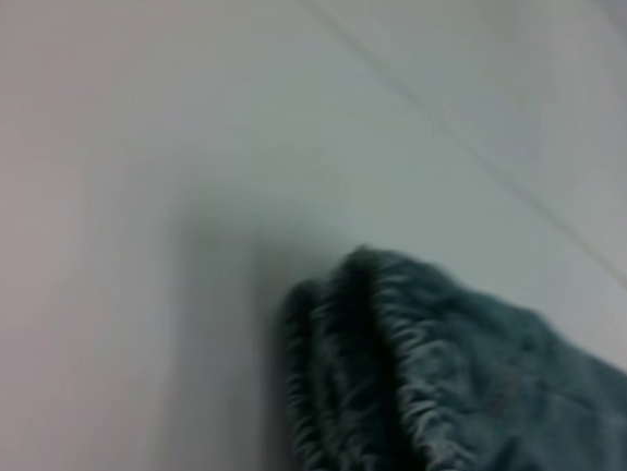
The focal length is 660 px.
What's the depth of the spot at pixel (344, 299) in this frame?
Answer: About 21.7 cm
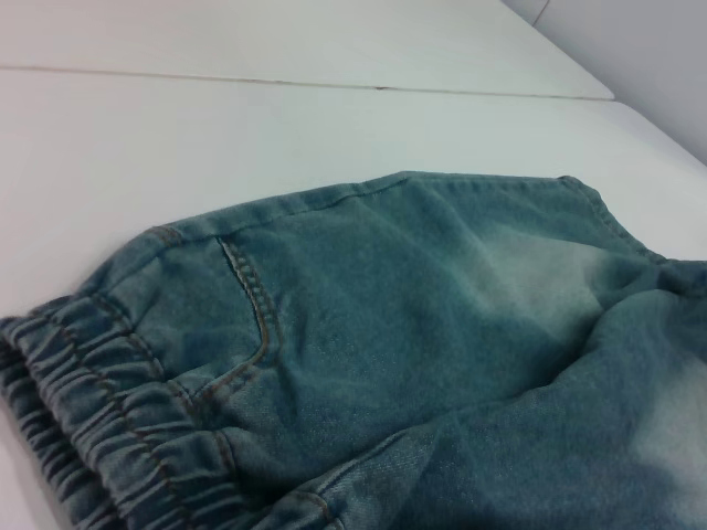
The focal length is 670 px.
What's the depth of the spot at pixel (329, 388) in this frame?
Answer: About 27.2 cm
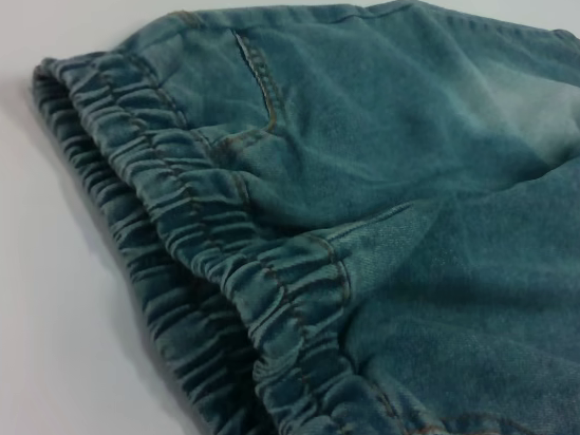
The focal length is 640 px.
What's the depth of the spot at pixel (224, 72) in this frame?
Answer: About 29.8 cm
